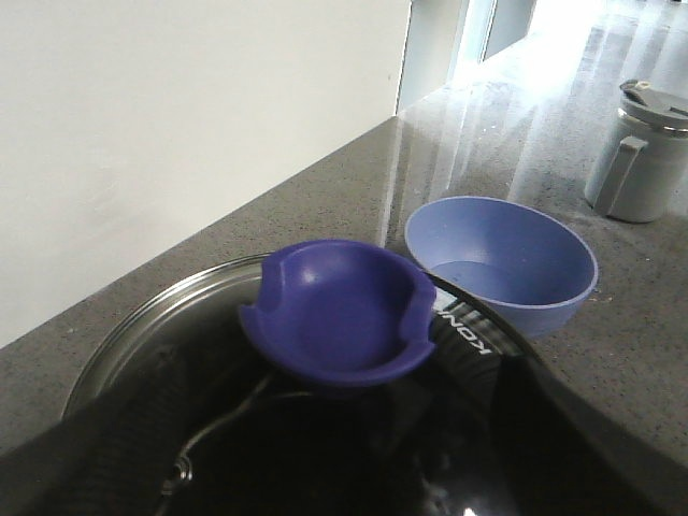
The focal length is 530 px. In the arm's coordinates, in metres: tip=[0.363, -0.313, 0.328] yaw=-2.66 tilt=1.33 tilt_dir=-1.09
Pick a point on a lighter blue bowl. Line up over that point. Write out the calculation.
Lighter blue bowl: pixel (500, 249)
Going straight down, the gripper lands at: (331, 510)
Offset right in the picture ≈ 0.153 m
Offset up in the picture ≈ 0.313 m
Picture right, in the arm's axes = (cos(yaw), sin(yaw)) = (cos(-2.66), sin(-2.66)) = (-0.886, -0.463)
Picture up, in the arm's axes = (-sin(yaw), cos(yaw)) = (0.463, -0.886)
Move = offset right * picture right + offset up * picture up = 0.153 * (-0.886, -0.463) + 0.313 * (0.463, -0.886) = (0.009, -0.348) m
Target = tip + move = (0.363, -0.313) + (0.009, -0.348) = (0.372, -0.661) m
Distance to move = sqrt(0.009^2 + (-0.348)^2) = 0.348 m
Lined up already (within 0.02 m)? 0.348 >= 0.02, so no
